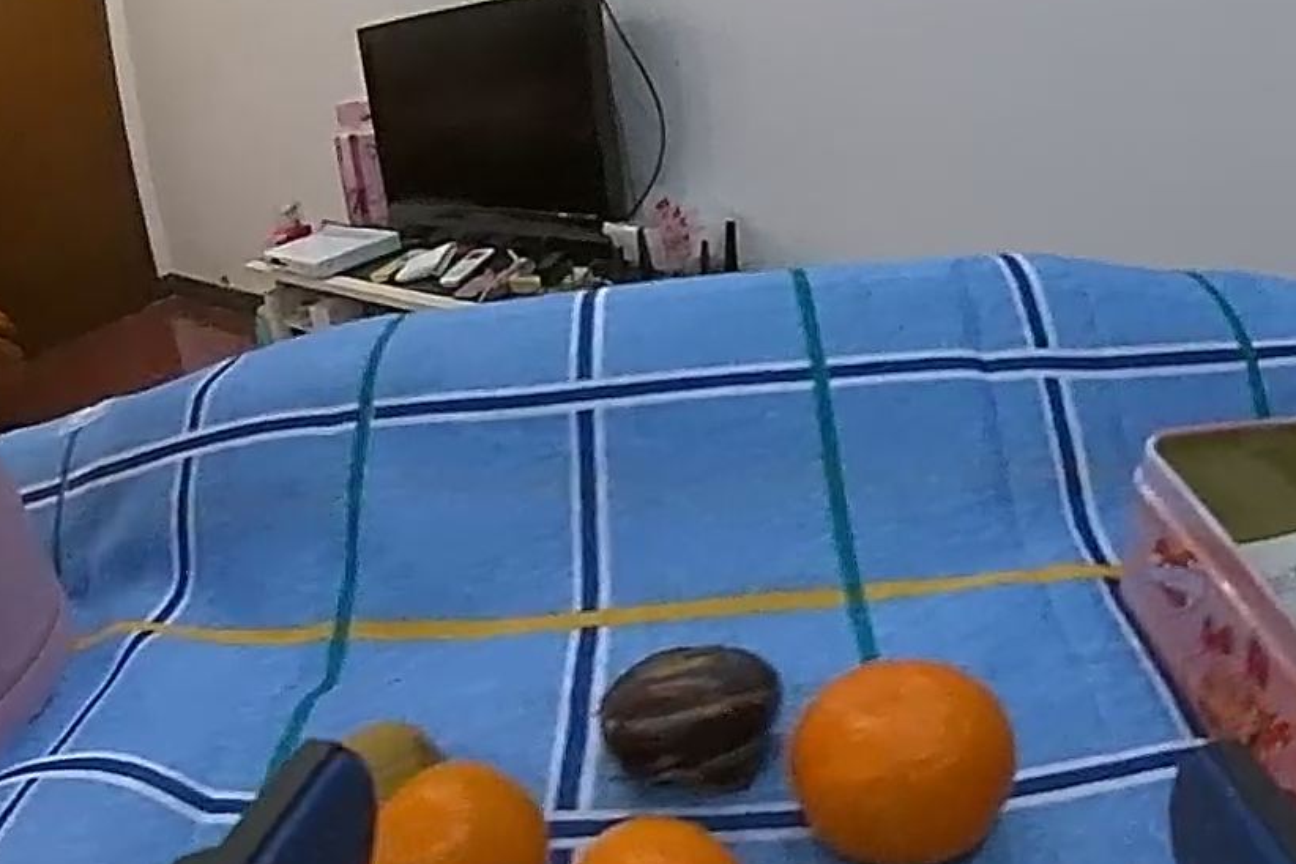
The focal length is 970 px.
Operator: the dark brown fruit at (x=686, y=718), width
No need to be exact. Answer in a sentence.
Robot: From the image, the width of the dark brown fruit at (x=686, y=718) is estimated at 4 cm.
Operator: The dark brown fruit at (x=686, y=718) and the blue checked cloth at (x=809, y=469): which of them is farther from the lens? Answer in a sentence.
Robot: Between the dark brown fruit at (x=686, y=718) and the blue checked cloth at (x=809, y=469), the more distant from the lens is the blue checked cloth.
